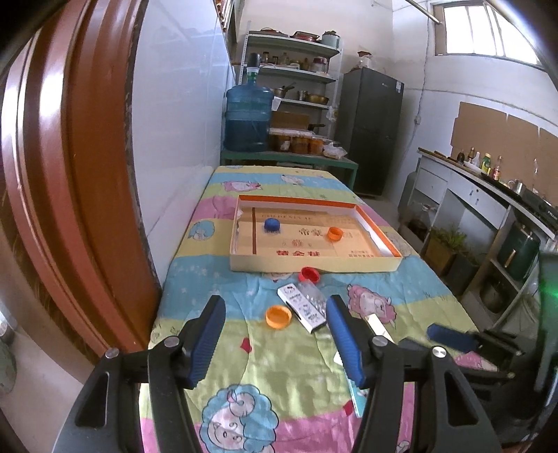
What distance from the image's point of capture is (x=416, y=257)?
0.403 m

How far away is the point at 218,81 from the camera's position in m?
0.651

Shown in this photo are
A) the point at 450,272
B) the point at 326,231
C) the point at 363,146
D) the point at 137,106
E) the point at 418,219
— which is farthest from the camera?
the point at 363,146

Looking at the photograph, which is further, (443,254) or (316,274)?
(443,254)

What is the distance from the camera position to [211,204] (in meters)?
0.503

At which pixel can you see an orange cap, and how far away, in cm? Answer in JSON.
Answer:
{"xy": [335, 233], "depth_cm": 42.7}

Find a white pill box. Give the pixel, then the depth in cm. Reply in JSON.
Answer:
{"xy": [299, 307], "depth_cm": 26.0}

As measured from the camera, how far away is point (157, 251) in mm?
264

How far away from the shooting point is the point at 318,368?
0.654 ft

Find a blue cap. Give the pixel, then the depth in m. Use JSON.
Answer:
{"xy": [271, 224], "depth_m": 0.404}

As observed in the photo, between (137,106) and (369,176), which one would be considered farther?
(369,176)

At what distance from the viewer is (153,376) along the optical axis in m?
0.052

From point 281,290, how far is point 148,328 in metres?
0.186

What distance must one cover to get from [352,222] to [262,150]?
0.818 metres

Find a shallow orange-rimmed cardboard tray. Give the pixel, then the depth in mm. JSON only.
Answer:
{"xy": [314, 263], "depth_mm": 318}

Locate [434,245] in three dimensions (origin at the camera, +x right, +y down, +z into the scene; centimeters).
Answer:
(109.8, 1.7, 119.4)

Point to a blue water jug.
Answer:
[247,120]

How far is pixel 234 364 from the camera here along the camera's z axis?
19.4cm

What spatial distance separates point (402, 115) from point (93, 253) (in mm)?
2801

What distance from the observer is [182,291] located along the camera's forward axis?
10.55 inches

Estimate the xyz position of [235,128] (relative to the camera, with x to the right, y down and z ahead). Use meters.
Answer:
(-0.221, -0.629, 1.033)

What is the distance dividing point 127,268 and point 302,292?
21.7 cm

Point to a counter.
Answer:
(488, 185)
